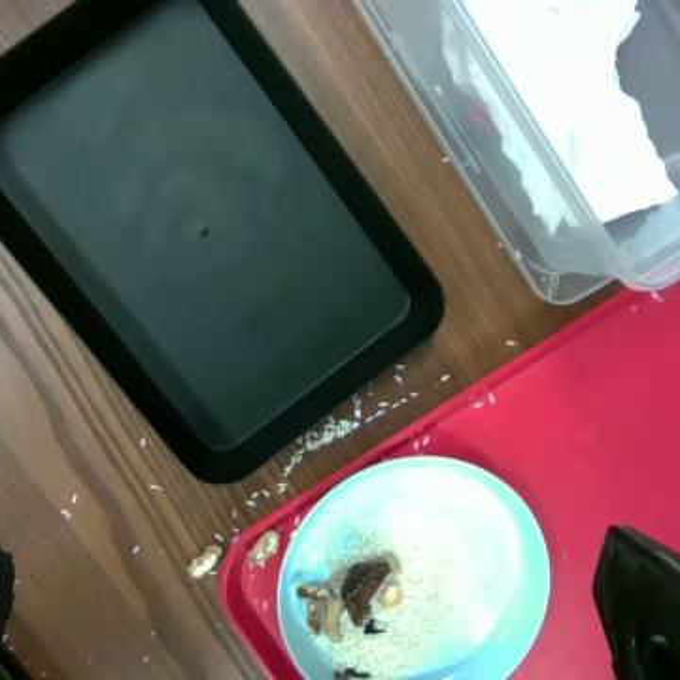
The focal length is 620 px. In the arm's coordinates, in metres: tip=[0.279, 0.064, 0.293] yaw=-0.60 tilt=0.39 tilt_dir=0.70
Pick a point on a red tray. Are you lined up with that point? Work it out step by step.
Red tray: at (639, 427)
Going straight down, the gripper lands at: (251, 354)
Gap right in the image: about 0.276 m
Gap up in the image: about -0.054 m
Image right, in the arm's axes = (cos(yaw), sin(yaw)) = (cos(-0.60), sin(-0.60)) = (0.825, -0.565)
Image up, in the arm's axes = (-sin(yaw), cos(yaw)) = (0.565, 0.825)
Move = gap right * image right + gap up * image up = 0.276 * (0.825, -0.565) + (-0.054) * (0.565, 0.825) = (0.197, -0.200) m
New position = tip + move = (0.279, 0.064) + (0.197, -0.200) = (0.476, -0.136) m
Length of the move = sqrt(0.197^2 + (-0.200)^2) = 0.281 m
Lined up (within 0.02 m)? 0.281 >= 0.02, so no
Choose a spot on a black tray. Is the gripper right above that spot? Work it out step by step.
Black tray: at (140, 153)
Going straight down, the gripper lands at: (251, 354)
Gap right in the image: about -0.070 m
Gap up in the image: about 0.129 m
Image right, in the arm's axes = (cos(yaw), sin(yaw)) = (cos(-0.60), sin(-0.60)) = (0.825, -0.565)
Image up, in the arm's axes = (-sin(yaw), cos(yaw)) = (0.565, 0.825)
Move = gap right * image right + gap up * image up = -0.070 * (0.825, -0.565) + 0.129 * (0.565, 0.825) = (0.015, 0.146) m
New position = tip + move = (0.279, 0.064) + (0.015, 0.146) = (0.294, 0.210) m
Length of the move = sqrt(0.015^2 + 0.146^2) = 0.147 m
Lined up (within 0.02 m)? 0.147 >= 0.02, so no
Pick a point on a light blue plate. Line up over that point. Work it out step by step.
Light blue plate: at (442, 488)
Going straight down, the gripper lands at: (251, 354)
Gap right in the image: about 0.131 m
Gap up in the image: about -0.092 m
Image right, in the arm's axes = (cos(yaw), sin(yaw)) = (cos(-0.60), sin(-0.60)) = (0.825, -0.565)
Image up, in the arm's axes = (-sin(yaw), cos(yaw)) = (0.565, 0.825)
Move = gap right * image right + gap up * image up = 0.131 * (0.825, -0.565) + (-0.092) * (0.565, 0.825) = (0.056, -0.150) m
New position = tip + move = (0.279, 0.064) + (0.056, -0.150) = (0.335, -0.086) m
Length of the move = sqrt(0.056^2 + (-0.150)^2) = 0.160 m
Lined up before the move (within 0.02 m)? 0.160 >= 0.02, so no
